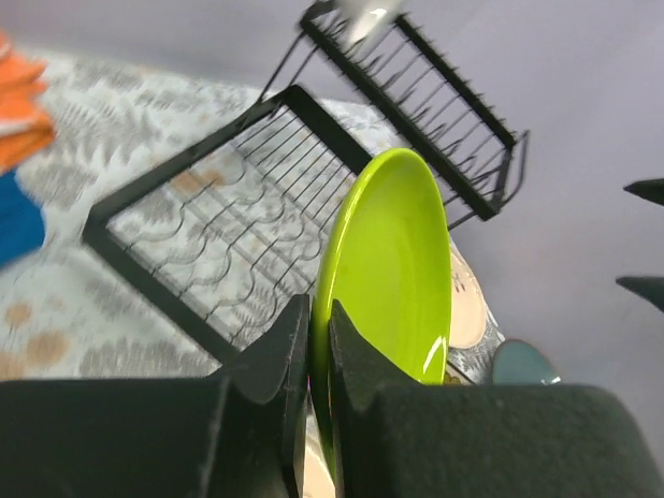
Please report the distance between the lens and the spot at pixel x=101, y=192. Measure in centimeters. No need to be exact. 45
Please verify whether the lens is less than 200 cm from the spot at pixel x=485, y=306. yes
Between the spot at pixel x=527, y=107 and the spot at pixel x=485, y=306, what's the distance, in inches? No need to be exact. 14
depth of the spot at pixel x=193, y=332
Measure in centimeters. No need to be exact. 39
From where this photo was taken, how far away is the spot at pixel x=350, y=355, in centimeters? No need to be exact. 9
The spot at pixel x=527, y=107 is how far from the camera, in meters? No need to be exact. 0.75
